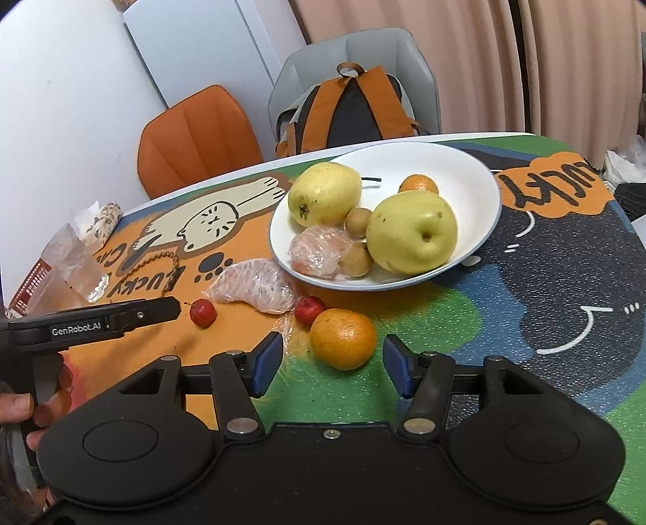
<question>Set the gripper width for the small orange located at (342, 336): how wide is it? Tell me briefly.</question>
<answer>Roughly 42 mm.</answer>
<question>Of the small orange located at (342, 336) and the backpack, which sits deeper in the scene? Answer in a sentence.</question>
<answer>The backpack is farther.</answer>
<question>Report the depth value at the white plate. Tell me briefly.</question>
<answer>Estimated at 256 mm.</answer>
